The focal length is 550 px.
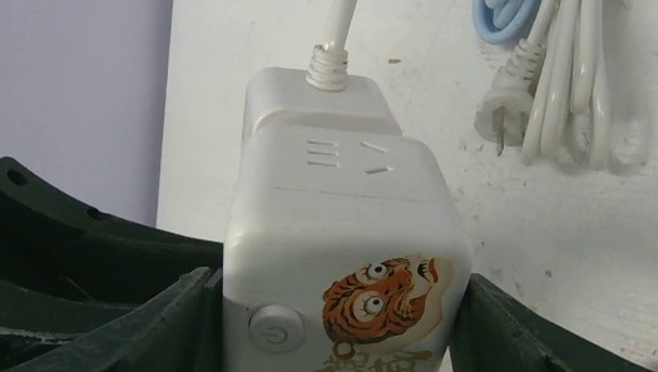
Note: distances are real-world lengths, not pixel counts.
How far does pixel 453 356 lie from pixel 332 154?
0.06 metres

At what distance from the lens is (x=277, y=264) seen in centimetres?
11.4

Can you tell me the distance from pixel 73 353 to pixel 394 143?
9.5cm

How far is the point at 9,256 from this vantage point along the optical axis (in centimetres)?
20.9

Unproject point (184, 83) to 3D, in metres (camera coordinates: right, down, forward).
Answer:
(-0.170, -0.121, 0.658)

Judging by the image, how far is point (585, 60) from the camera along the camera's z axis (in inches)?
10.18

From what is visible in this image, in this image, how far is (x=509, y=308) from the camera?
10.6 cm

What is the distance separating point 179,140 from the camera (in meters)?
0.67

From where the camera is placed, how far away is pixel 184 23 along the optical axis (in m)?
0.66

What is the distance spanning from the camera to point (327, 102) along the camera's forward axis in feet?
0.57

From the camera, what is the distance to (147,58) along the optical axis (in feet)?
2.32

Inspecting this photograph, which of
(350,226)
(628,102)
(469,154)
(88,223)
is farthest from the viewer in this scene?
(469,154)

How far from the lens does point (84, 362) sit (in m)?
0.08

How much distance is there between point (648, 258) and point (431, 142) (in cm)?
15.3

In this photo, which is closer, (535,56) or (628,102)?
(628,102)

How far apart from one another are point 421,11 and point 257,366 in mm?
309

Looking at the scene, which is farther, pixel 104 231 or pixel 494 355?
pixel 104 231

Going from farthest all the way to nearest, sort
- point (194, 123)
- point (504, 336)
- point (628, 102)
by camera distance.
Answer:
point (194, 123) > point (628, 102) > point (504, 336)

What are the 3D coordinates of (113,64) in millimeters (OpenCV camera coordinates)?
(-264, -148, 683)

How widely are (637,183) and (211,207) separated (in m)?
0.44

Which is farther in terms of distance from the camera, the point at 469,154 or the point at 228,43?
the point at 228,43

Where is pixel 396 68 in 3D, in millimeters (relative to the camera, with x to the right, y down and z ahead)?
(49, -84, 392)

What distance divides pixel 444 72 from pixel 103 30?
0.48 meters
